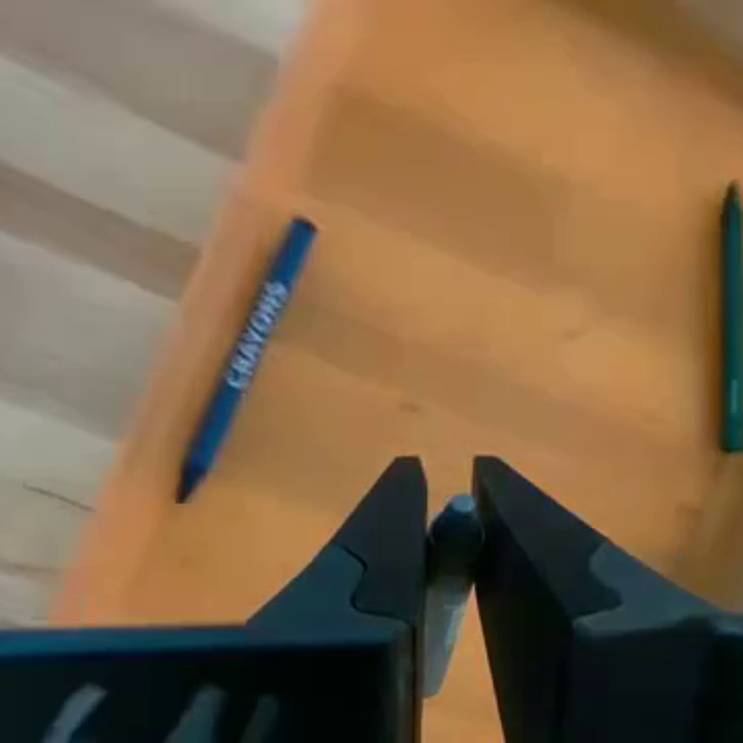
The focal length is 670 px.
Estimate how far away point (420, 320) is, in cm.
20.7
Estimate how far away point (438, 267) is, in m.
0.207
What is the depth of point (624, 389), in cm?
22.2
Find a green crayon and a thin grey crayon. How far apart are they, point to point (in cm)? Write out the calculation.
Green crayon: at (731, 316), depth ≈ 22.4 cm
Thin grey crayon: at (444, 545), depth ≈ 9.4 cm
Offset across the image ≈ 11.5 cm
Depth offset = 22.4 - 9.4 = 13.0 cm
Total distance = sqrt(offset across the image^2 + depth offset^2) = sqrt(11.5^2 + 13.0^2) = 17.4 cm
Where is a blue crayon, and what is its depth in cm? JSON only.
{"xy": [246, 356], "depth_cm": 19.0}
